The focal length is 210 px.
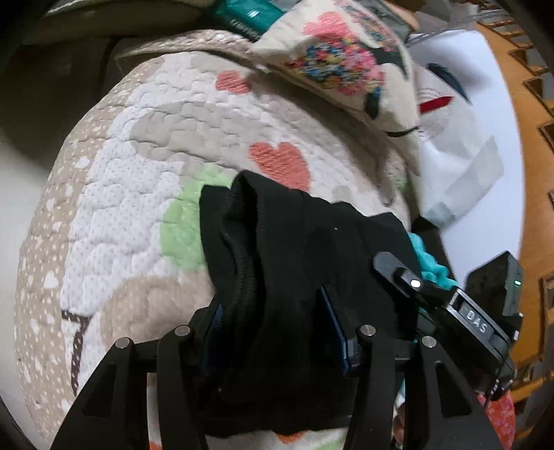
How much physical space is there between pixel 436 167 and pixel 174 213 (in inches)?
23.16

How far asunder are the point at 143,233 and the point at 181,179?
53 millimetres

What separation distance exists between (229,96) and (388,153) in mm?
436

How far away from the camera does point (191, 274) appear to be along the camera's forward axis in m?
0.136

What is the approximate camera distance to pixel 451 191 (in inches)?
16.41

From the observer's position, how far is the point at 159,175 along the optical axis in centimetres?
14.1

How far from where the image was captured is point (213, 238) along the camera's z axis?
147mm

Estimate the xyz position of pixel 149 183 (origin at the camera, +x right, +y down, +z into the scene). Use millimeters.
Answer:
(-94, -37, 135)

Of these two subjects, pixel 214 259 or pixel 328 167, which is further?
pixel 328 167

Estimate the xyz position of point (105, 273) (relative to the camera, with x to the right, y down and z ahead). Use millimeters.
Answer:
(-108, 25, 100)

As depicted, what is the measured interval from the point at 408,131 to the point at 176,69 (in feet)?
1.158

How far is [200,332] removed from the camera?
2.98 inches

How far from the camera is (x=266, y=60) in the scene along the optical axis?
0.186m

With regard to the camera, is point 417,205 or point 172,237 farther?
point 417,205

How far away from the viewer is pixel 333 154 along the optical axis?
314mm

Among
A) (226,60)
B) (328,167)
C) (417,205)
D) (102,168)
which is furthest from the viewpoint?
(417,205)

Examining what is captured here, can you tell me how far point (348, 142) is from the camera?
0.338m

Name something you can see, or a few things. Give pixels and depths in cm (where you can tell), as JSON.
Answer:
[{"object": "quilted bedspread", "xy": [145, 166], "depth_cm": 13.6}, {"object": "black pants", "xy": [294, 277]}]
